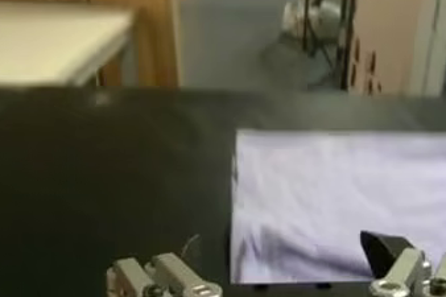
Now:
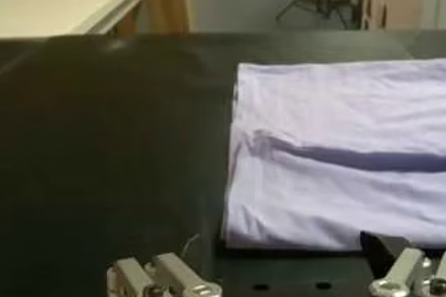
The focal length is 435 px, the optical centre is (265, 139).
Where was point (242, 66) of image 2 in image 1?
[240, 133]
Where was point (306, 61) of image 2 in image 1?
[309, 129]
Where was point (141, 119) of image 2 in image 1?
[127, 197]
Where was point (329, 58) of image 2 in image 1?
[333, 127]
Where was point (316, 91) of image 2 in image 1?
[322, 169]
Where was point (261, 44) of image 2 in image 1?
[260, 105]
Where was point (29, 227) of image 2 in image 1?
out of view
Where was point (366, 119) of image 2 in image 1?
[380, 209]
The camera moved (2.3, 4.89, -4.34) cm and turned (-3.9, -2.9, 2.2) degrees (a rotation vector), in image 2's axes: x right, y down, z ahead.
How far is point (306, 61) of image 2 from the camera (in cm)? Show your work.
In image 1: (309, 129)
Lens distortion: small
Without the rotation = (309, 129) rotated by (3.9, 2.9, -2.2) degrees = (331, 97)
Disparity in y = 97 - 61 = 36 px
Pixels from centre = 97 - 139 = -42 px
Depth = (focal length · move down - pixels from centre · move ahead) / disparity = (435 · 4.89 - (-42) · (-4.34)) / 36 = (2127.15 - 182.28) / 36 = 1944.87 / 36 = 54.0 cm
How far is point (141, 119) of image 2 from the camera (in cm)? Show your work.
In image 1: (127, 197)
Lens distortion: small
Without the rotation = (127, 197) rotated by (3.9, 2.9, -2.2) degrees = (153, 171)
Disparity in y = 171 - 119 = 52 px
Pixels from centre = 171 - 139 = 32 px
Depth = (focal length · move down - pixels from centre · move ahead) / disparity = (435 · 4.89 - 32 · (-4.34)) / 52 = (2127.15 - (-138.88)) / 52 = 2266.03 / 52 = 43.6 cm
